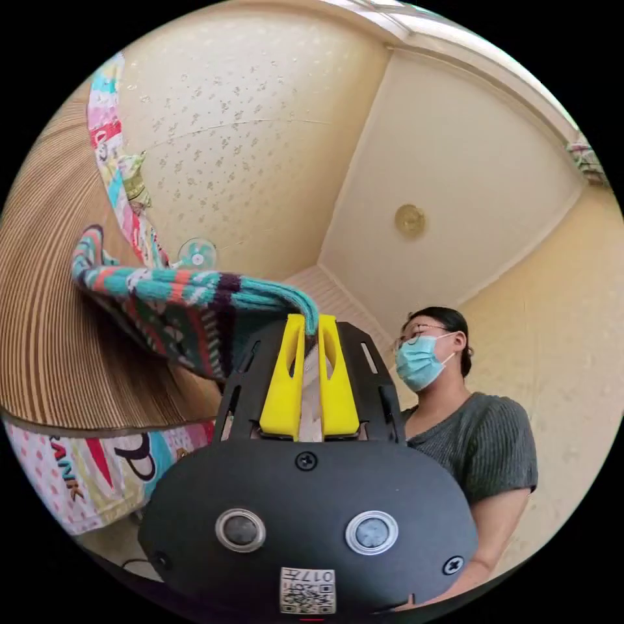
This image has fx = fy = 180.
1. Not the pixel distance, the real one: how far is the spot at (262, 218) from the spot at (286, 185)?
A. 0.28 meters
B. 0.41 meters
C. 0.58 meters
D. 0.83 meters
C
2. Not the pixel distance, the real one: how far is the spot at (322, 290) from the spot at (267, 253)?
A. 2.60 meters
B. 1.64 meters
B
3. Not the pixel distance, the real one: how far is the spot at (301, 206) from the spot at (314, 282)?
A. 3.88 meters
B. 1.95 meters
B
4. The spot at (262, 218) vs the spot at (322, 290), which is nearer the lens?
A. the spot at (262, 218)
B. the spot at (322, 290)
A
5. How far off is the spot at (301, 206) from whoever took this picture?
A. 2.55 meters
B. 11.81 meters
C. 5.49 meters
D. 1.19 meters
A
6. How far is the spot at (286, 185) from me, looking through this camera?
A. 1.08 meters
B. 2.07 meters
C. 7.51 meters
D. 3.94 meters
B
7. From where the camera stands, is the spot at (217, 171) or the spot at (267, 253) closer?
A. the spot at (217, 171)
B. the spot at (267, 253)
A
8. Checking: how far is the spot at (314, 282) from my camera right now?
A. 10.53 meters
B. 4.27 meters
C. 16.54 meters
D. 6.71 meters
B
